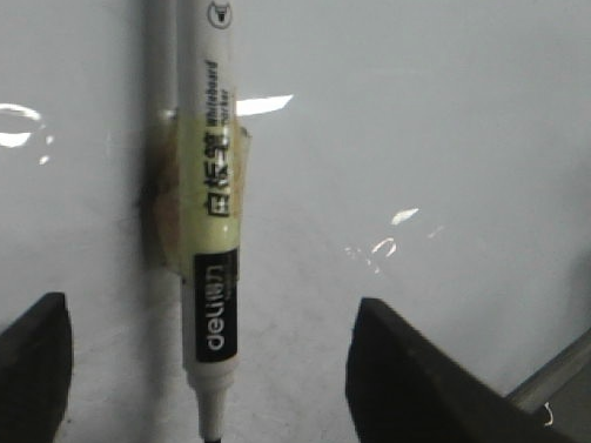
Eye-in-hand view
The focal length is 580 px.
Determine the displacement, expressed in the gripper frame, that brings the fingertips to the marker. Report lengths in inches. 0.0 inches left, then 0.9 inches up, then 1.5 inches forward.
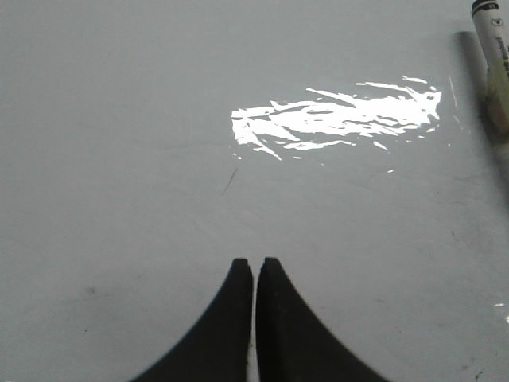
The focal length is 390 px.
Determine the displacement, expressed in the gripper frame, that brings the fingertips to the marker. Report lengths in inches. 5.6 inches right, then 3.1 inches up, then 6.2 inches forward.
